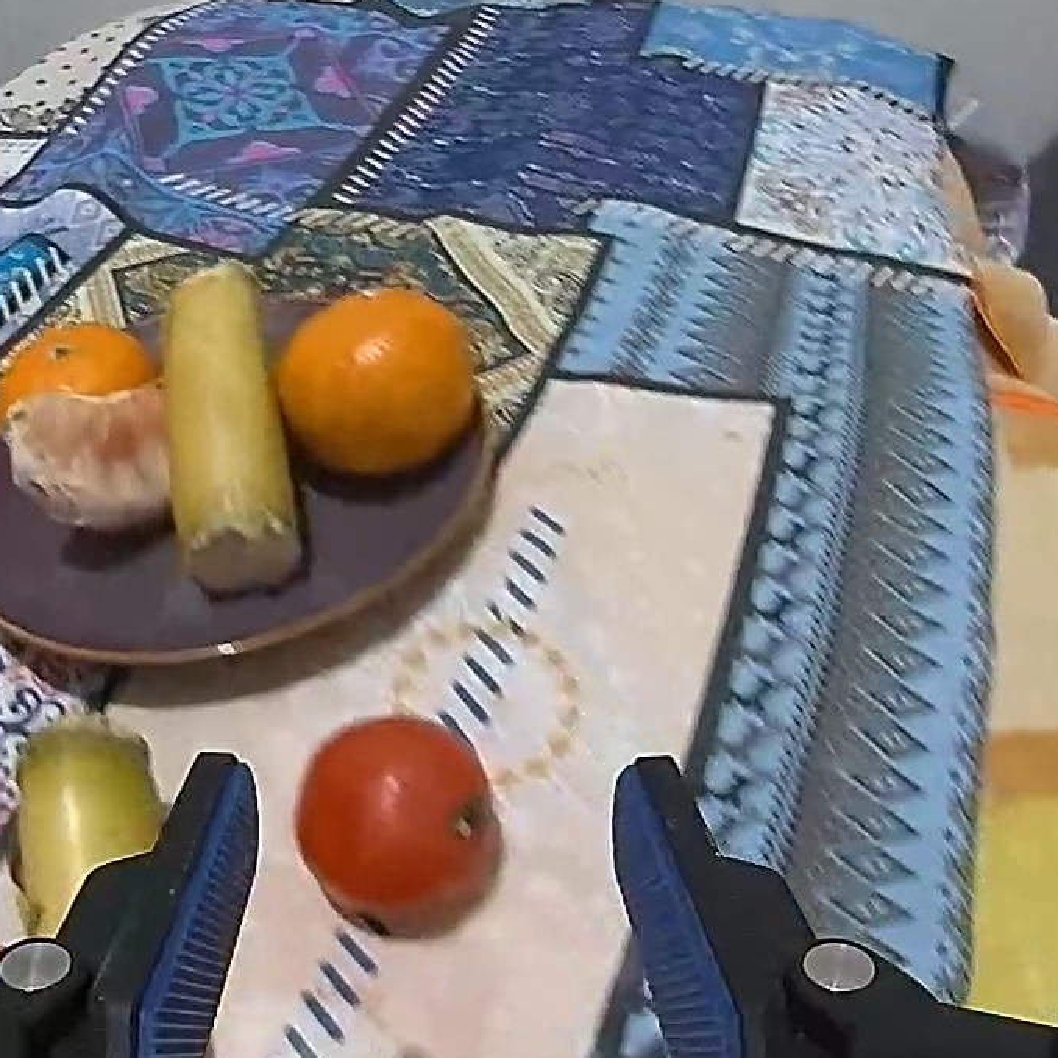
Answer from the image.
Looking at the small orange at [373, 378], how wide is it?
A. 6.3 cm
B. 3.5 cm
A.
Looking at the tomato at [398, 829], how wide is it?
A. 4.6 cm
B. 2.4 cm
A.
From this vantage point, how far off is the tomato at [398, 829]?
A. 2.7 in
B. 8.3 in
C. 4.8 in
B.
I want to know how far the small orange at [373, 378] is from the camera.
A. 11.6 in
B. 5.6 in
A.
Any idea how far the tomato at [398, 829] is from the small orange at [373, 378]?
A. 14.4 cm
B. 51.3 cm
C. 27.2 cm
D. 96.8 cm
A.
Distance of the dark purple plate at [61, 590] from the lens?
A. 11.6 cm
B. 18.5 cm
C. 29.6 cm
C.
